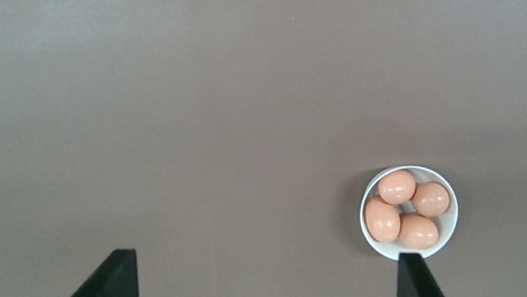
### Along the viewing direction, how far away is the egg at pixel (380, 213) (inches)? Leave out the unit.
20.7

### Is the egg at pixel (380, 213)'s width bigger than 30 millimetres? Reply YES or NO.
YES

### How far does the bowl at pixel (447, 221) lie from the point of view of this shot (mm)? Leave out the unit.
531

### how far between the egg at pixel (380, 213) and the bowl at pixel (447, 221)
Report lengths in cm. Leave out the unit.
8.2

